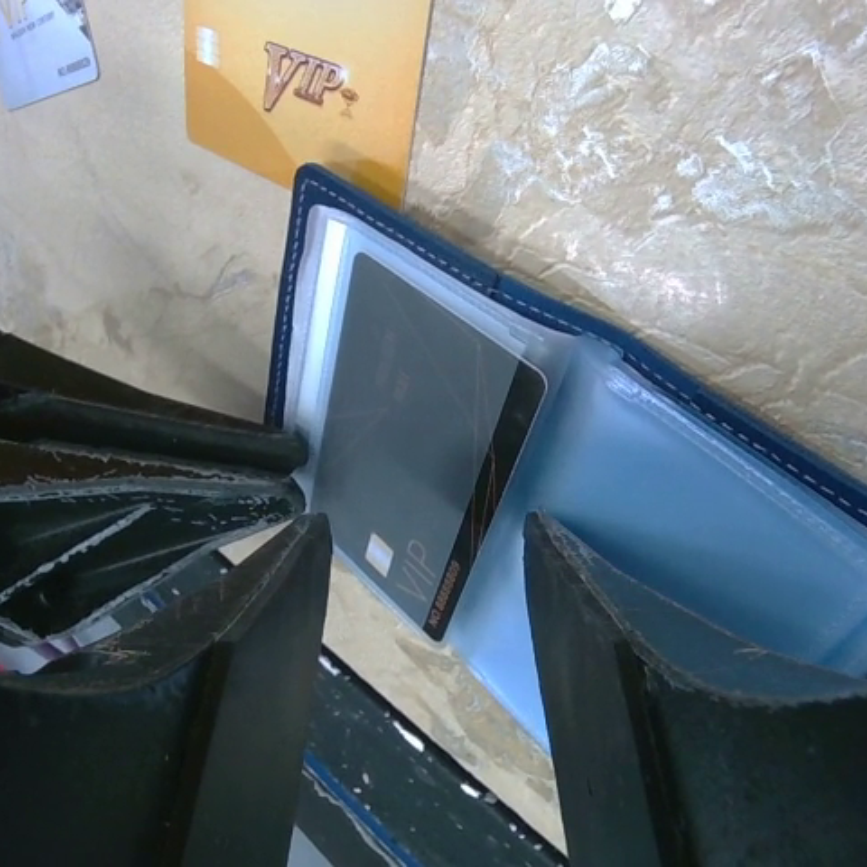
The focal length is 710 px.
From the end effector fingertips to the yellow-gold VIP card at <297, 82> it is 10.8 cm.
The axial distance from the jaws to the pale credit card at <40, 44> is 17.7 cm.
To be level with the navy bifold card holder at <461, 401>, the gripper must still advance 1.8 cm.
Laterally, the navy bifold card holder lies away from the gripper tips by 0.8 cm right.
